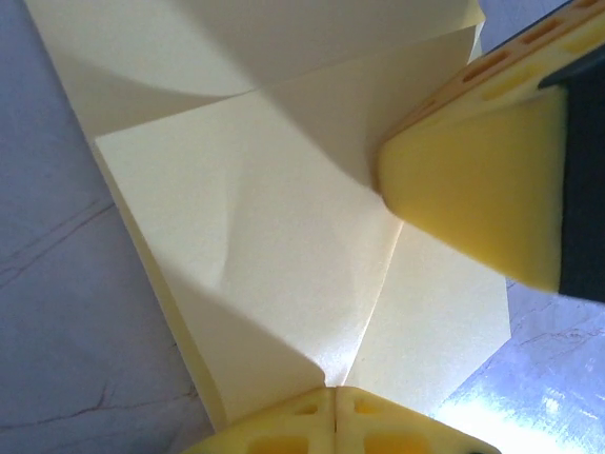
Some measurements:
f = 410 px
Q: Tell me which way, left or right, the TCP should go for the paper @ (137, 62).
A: left
